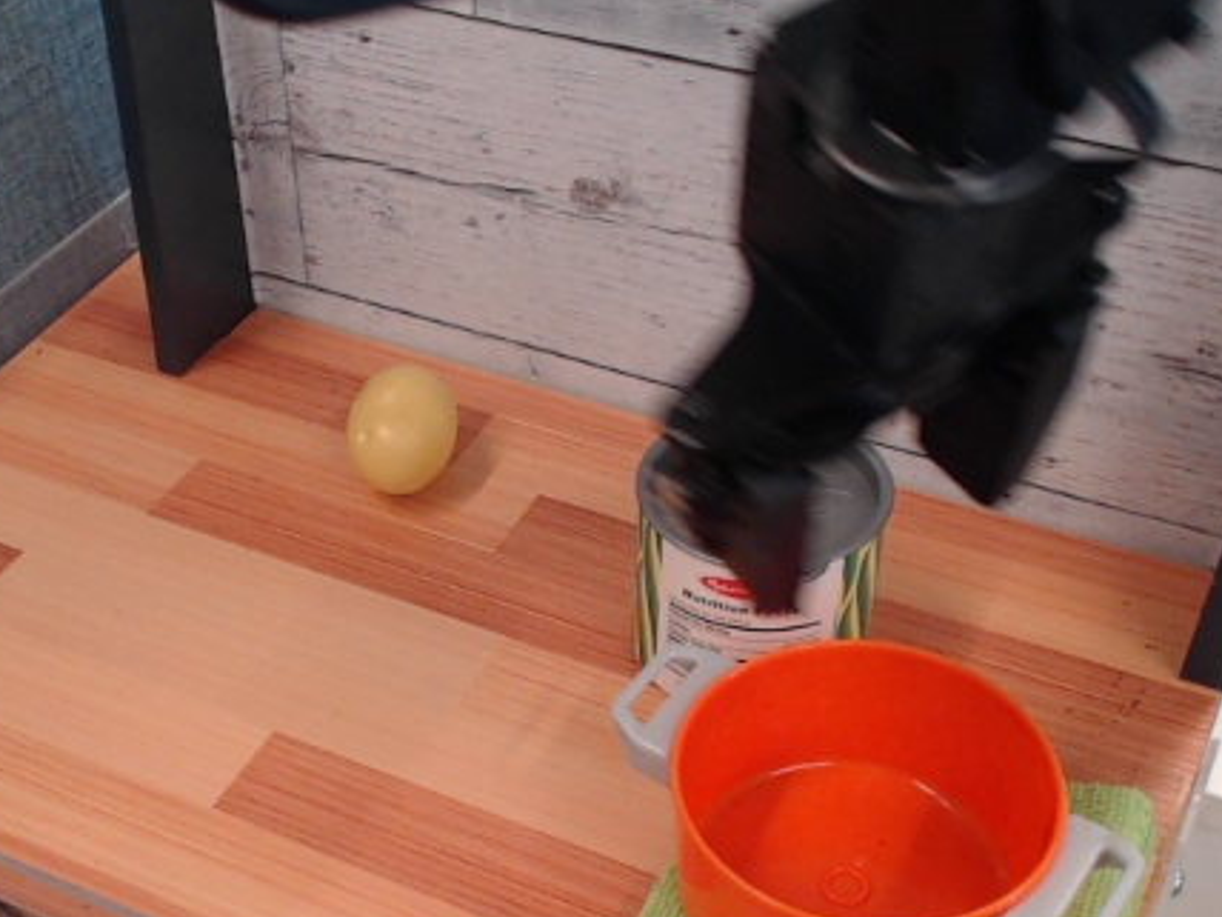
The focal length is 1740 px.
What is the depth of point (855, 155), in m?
0.283
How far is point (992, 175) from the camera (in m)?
0.279
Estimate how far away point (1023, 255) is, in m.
0.332
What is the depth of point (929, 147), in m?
0.281
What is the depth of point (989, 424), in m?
0.369
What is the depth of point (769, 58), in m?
0.301
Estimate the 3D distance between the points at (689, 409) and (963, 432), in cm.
9.3
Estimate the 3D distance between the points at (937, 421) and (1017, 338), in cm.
4.1
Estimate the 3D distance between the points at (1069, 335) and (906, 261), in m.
0.062
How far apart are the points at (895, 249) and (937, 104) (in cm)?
2.8
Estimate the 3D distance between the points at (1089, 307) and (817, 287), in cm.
6.1
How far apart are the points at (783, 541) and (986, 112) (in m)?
0.093
